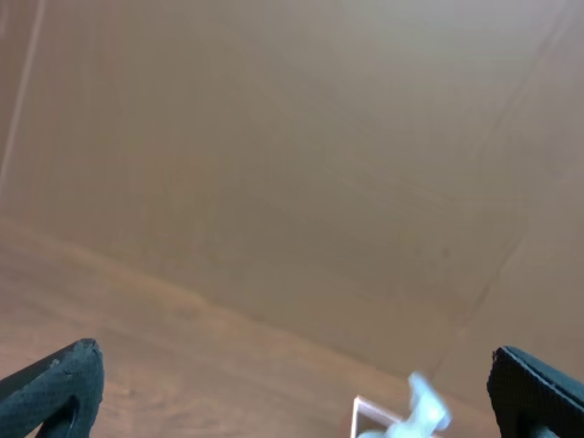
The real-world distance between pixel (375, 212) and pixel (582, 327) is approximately 437 millimeters.
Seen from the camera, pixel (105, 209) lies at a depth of 633 millimeters.
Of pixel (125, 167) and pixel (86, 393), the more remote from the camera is pixel (125, 167).
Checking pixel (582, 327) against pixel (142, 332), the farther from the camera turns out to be pixel (582, 327).
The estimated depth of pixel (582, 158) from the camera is 601 millimeters.
